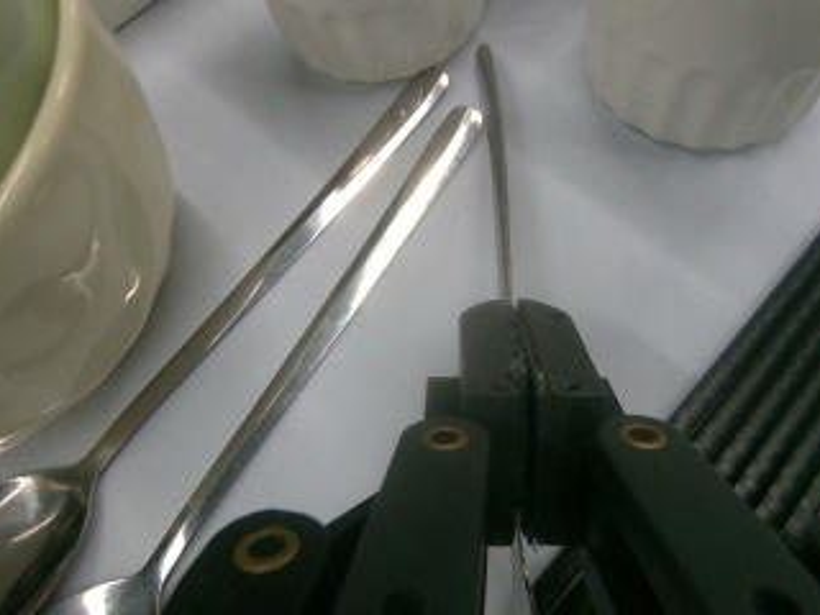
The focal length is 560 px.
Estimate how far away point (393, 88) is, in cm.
15.8
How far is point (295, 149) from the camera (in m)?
0.153
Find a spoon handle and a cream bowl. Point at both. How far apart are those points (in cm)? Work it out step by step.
Spoon handle: pixel (418, 96), depth ~ 15.5 cm
Cream bowl: pixel (42, 175), depth ~ 7.8 cm
Gap in the image plane ~ 6.3 cm
Depth gap = 15.5 - 7.8 = 7.7 cm
Straight-line distance = sqrt(gap in the image plane**2 + depth gap**2) = sqrt(6.3**2 + 7.7**2) = 9.9 cm
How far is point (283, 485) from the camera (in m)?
0.120
